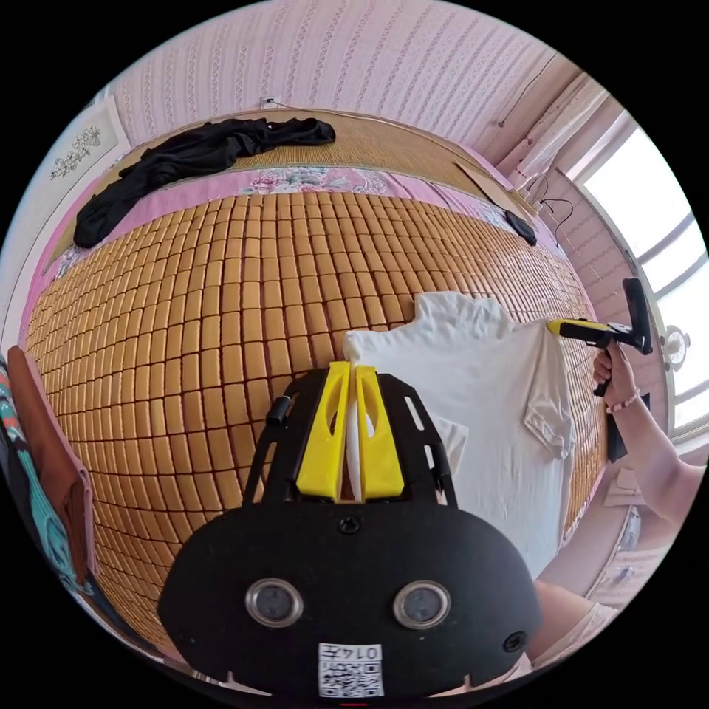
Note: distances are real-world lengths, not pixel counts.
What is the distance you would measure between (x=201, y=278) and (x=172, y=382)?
136mm

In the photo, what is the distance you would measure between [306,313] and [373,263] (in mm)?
128

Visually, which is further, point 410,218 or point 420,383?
point 410,218

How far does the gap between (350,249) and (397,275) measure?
0.262 feet

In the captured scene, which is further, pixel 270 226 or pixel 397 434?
pixel 270 226

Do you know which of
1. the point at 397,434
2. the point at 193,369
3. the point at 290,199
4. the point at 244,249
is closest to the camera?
the point at 397,434

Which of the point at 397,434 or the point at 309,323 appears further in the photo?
the point at 309,323

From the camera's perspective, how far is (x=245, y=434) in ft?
0.586

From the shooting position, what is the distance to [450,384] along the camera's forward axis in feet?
0.859

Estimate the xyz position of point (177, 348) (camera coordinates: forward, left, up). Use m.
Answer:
(0.182, 0.202, 0.014)

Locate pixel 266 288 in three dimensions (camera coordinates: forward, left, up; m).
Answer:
(0.231, 0.111, 0.088)

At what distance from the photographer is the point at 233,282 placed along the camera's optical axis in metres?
0.220

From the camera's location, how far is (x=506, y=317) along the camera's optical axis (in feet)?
1.038

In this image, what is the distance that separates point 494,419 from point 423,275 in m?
0.248

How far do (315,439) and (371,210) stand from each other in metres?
0.394

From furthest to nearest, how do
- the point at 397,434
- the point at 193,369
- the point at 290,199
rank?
the point at 290,199 > the point at 193,369 > the point at 397,434

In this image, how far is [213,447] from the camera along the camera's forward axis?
0.544ft

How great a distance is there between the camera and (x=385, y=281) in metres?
0.277

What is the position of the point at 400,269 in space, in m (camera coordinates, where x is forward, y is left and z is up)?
(0.292, -0.066, 0.137)

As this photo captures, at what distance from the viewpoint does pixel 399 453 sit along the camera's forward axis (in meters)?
0.072

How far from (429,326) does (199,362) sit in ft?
0.930

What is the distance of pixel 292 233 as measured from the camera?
27.0cm

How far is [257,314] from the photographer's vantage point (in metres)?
0.217
